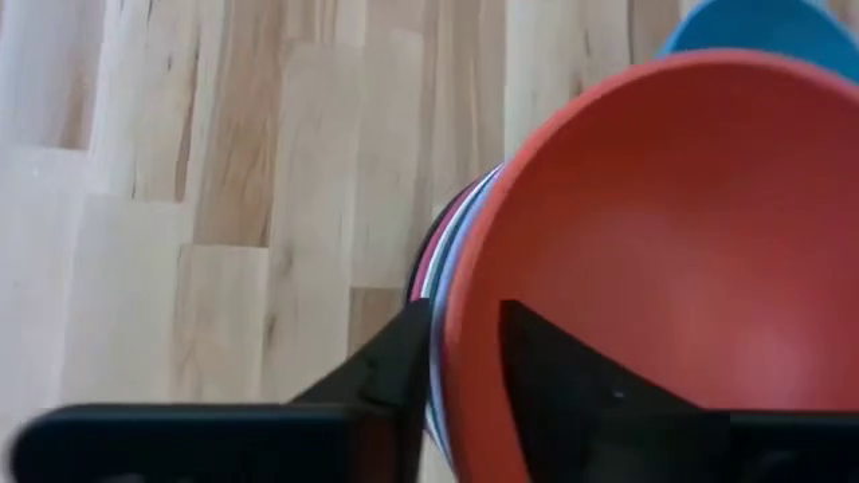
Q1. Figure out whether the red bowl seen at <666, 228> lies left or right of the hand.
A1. right

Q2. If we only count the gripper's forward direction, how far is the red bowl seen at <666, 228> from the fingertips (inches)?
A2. roughly 1.9 inches

